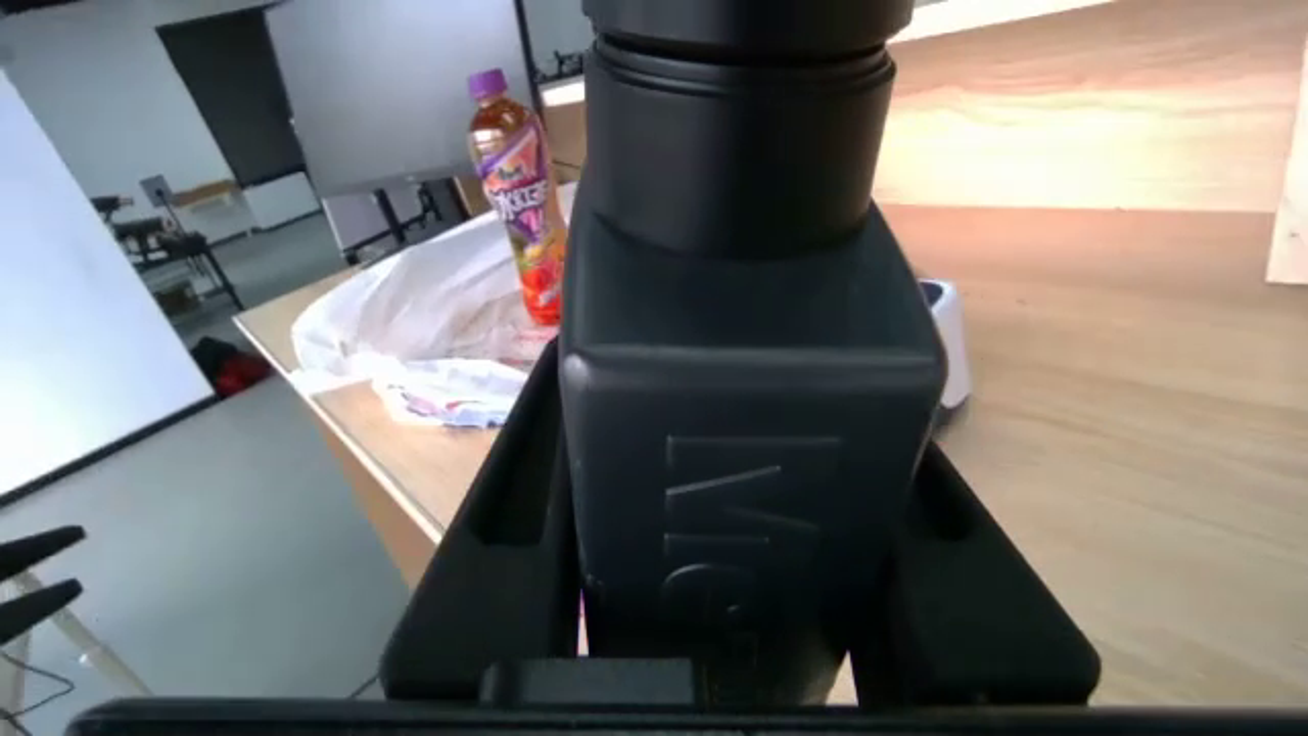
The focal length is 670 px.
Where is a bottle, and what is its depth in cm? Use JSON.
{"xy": [505, 131], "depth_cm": 54.6}
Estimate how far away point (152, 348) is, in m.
3.39
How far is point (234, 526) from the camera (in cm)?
238.4
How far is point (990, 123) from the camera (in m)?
0.55
